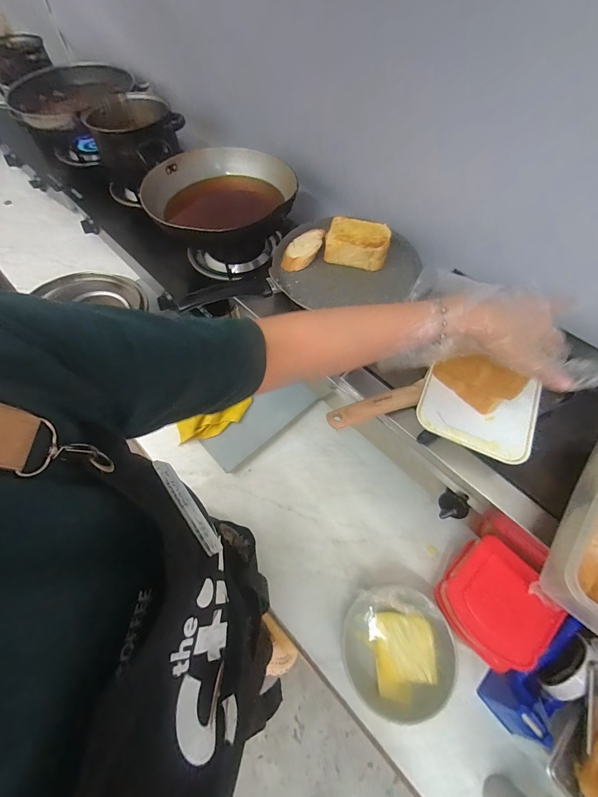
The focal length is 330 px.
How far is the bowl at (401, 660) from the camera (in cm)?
47.1
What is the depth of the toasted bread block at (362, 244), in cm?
64.6
